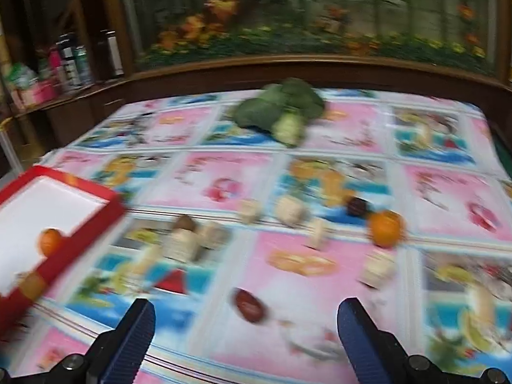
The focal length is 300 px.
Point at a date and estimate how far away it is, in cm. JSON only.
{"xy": [249, 304], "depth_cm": 18.9}
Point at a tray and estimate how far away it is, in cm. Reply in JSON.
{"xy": [89, 217], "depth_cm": 26.5}
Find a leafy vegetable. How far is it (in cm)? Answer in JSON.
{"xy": [277, 110], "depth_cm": 36.2}
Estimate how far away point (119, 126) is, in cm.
54.4
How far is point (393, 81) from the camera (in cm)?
94.2
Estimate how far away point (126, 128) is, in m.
0.527
